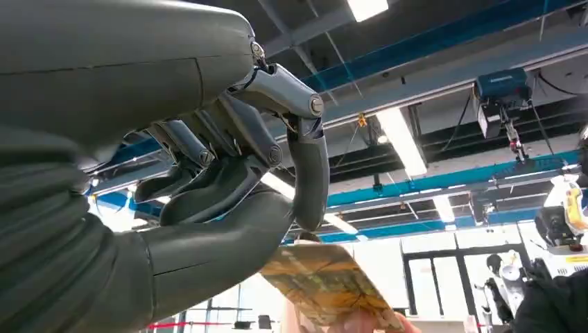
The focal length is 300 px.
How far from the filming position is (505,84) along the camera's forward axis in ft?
6.39

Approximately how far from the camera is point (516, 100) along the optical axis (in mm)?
1978

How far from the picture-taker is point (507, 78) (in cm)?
193.4
